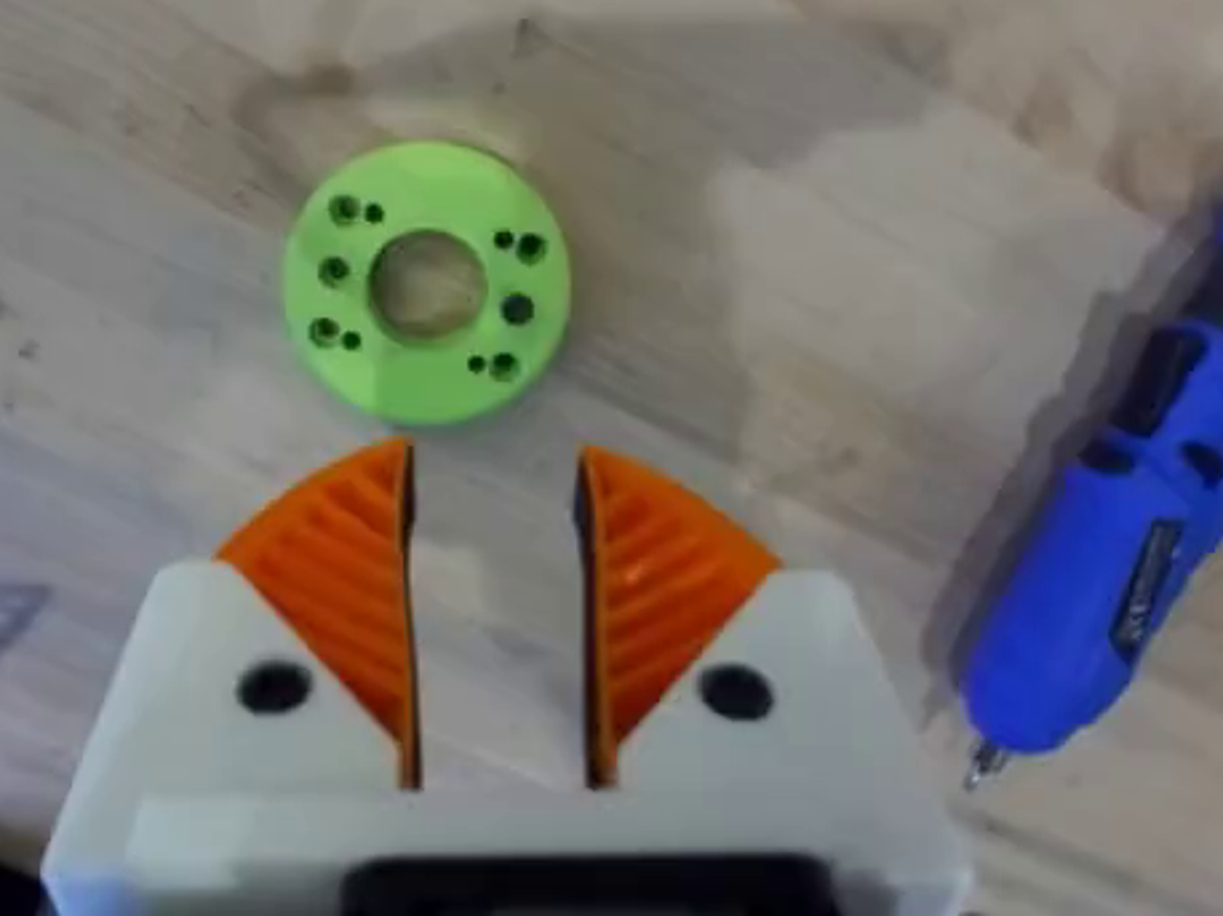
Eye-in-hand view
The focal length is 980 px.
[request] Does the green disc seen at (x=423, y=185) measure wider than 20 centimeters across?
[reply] no
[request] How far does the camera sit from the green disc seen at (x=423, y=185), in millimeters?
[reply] 288
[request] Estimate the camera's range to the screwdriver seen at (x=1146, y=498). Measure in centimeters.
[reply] 30
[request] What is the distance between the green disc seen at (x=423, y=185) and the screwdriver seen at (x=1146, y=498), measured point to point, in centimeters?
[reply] 24
